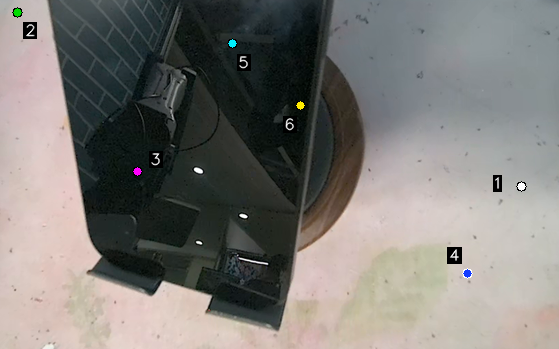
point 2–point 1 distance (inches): 9.6
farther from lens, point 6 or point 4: point 4
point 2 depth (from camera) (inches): 9.2
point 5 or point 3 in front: point 5
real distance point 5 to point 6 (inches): 0.8
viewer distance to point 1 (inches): 7.1
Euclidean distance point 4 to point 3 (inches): 5.2
